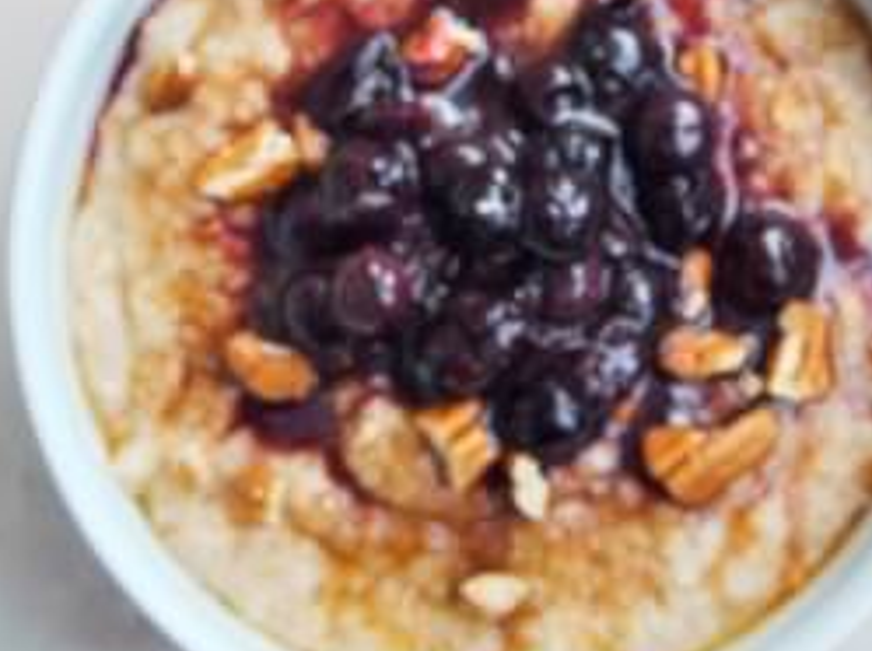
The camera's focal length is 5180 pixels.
How broad is the caramelized blueberry near 478,190 in metres?
=> 0.014
Tell me the actual length of the chopped pecan near 709,456. Answer in metres.
=> 0.017
What's the depth of the chopped pecan near 709,456 in this frame in metres?
=> 0.693
